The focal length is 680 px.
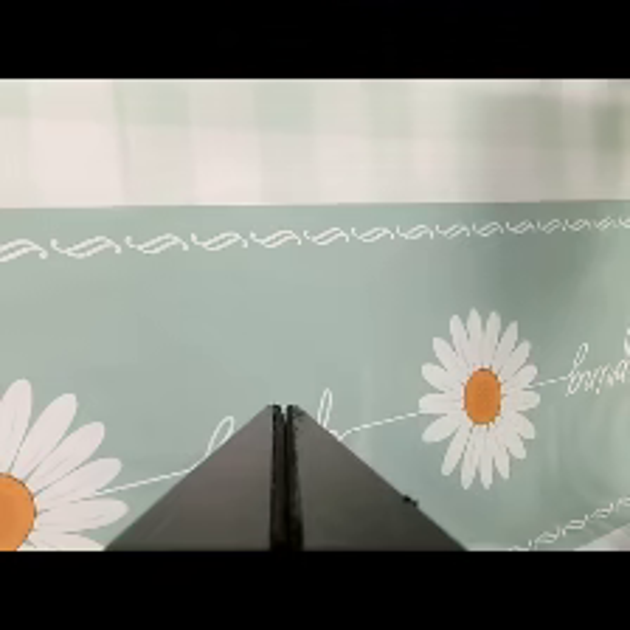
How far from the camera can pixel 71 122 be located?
31.2 cm

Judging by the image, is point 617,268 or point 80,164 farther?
point 617,268

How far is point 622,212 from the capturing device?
55.8cm

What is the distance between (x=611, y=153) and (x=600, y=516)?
0.953ft

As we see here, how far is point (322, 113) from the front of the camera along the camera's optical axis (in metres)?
0.39

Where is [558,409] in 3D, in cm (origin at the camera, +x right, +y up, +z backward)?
(19.7, -6.2, -50.2)

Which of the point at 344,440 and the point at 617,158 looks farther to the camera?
the point at 617,158

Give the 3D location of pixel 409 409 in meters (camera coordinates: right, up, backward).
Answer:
(0.072, -0.052, -0.421)

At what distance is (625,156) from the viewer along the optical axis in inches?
22.12

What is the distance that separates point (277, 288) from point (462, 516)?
20.2 centimetres

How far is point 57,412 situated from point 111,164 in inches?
4.67

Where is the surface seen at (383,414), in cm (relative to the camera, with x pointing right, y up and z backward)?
(5.5, -5.4, -40.9)

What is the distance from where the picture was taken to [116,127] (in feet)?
1.06

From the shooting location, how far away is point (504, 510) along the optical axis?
1.525 ft

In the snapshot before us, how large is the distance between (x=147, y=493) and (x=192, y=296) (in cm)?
9.9

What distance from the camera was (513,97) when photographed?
48.5 centimetres

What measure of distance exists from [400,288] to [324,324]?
6.3cm

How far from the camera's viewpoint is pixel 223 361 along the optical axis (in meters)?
0.35

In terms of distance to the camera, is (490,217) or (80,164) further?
(490,217)

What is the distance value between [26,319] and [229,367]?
0.338 feet

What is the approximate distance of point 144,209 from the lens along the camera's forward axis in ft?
1.08
